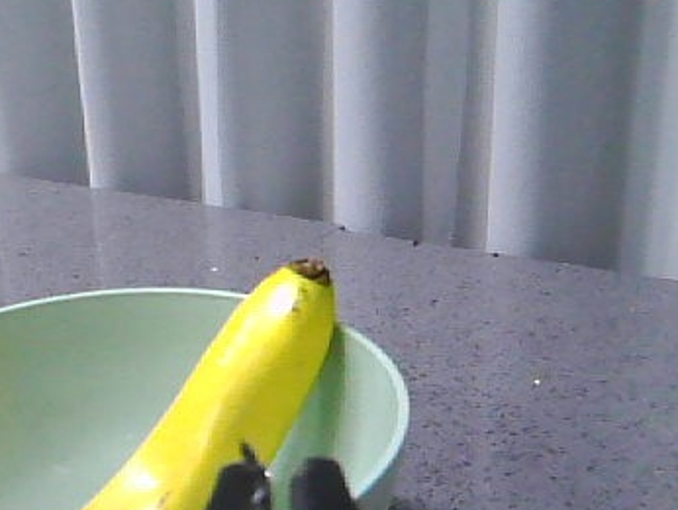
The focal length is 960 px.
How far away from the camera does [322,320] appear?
35.6cm

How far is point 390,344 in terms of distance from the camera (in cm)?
58.0

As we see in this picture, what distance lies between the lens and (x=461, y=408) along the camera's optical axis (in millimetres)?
505

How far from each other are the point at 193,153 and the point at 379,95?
8.23 inches

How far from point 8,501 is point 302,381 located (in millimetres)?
128

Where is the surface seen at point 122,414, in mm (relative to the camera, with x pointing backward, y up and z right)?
(-398, -67, -91)

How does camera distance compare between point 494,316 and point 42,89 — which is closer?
point 494,316

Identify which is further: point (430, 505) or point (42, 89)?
point (42, 89)

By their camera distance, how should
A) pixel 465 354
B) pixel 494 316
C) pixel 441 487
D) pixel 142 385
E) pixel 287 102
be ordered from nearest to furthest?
pixel 142 385
pixel 441 487
pixel 465 354
pixel 494 316
pixel 287 102

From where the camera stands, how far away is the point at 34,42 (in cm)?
92.5

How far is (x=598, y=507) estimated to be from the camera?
1.387 feet

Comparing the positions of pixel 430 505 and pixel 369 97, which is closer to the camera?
pixel 430 505

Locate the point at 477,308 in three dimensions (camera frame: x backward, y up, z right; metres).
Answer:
(-0.632, -0.035, 0.089)

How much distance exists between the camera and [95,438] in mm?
394

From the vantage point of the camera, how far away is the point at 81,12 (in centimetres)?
87.8

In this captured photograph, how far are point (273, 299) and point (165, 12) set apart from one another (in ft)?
1.835

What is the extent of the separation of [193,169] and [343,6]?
0.747 feet

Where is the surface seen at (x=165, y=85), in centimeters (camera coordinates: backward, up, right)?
(-87.2, 15.5, -15.9)

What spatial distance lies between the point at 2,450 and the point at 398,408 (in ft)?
0.563

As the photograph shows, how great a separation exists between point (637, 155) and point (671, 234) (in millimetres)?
59

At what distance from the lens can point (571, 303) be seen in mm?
642

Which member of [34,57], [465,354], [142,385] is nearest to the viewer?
[142,385]

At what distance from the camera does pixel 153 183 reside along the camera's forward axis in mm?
917
